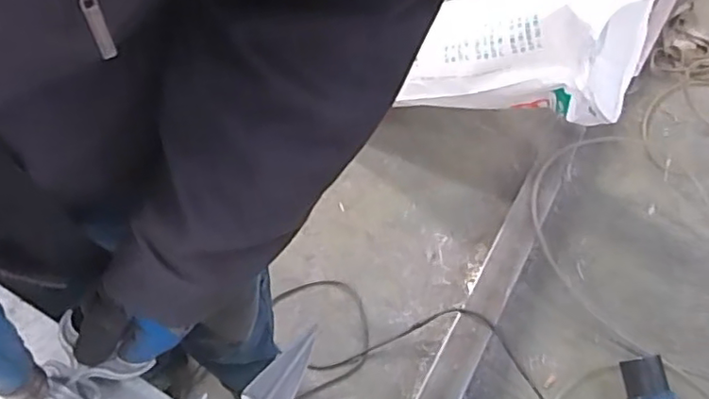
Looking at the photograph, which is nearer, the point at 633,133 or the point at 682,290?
the point at 682,290

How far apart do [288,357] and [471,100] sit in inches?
41.38

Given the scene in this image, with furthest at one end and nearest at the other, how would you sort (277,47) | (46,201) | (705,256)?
(705,256) > (46,201) > (277,47)

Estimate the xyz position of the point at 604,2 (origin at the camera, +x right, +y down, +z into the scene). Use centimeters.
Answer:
(46.7, -36.3, 115.4)

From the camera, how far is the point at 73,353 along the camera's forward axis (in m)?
0.483

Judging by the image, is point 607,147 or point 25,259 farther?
point 607,147

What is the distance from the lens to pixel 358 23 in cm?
35.1

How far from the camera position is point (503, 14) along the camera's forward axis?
1.203 meters

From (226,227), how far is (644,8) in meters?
1.143

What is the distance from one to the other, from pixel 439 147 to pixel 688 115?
635mm

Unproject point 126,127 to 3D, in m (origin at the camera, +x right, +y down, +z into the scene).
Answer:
(-0.149, -0.046, 0.420)

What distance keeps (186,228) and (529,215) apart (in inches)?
38.31

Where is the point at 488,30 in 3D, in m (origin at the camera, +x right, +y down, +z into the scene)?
(0.267, -0.329, 1.231)

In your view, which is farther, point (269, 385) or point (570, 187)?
point (570, 187)

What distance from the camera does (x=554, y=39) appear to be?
3.865ft

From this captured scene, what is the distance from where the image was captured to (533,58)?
4.032ft

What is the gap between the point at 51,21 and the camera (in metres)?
0.212

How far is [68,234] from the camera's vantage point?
0.412 m

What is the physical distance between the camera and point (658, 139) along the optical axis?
1.436 meters

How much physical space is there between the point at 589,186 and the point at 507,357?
489mm

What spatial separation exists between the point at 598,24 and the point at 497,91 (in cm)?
28.3

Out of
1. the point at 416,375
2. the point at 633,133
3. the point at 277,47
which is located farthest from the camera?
the point at 633,133

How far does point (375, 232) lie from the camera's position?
1.375 metres
